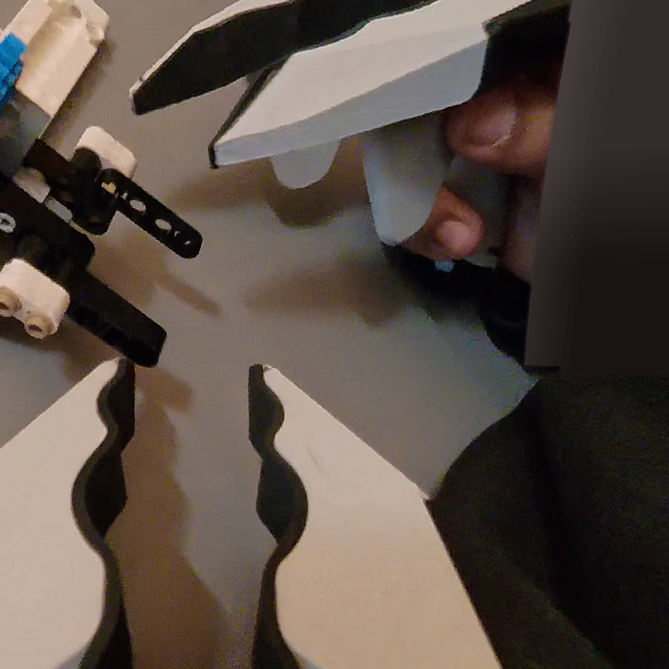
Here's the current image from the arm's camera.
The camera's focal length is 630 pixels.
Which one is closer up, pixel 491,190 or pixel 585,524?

pixel 585,524

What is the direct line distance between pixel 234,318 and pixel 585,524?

around 12 cm

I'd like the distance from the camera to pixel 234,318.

around 21 cm

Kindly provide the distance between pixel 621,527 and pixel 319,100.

around 13 cm

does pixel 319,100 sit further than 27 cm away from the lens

no

